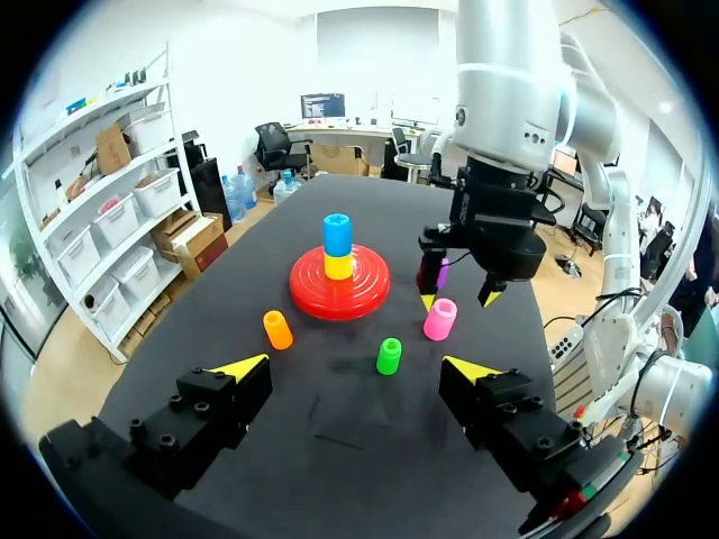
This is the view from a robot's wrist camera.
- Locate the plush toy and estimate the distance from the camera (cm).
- The camera can't see the plush toy from here.
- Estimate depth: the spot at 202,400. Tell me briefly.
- In camera coordinates, the spot at 202,400 has a depth of 6.0 cm.
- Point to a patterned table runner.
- I can't answer that: there isn't a patterned table runner in the photo.
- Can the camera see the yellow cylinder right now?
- yes
